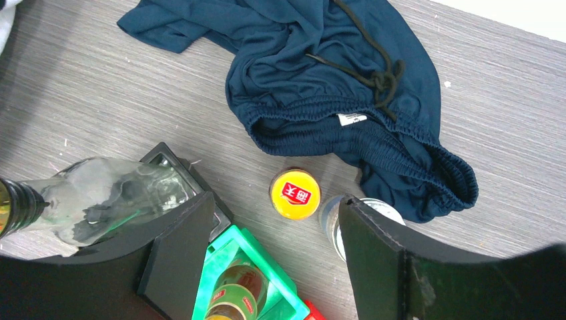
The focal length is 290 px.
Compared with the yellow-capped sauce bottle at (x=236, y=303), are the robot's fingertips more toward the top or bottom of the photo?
top
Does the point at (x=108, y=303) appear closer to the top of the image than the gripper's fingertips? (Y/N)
N
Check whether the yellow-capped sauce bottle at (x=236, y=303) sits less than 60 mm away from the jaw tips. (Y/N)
N
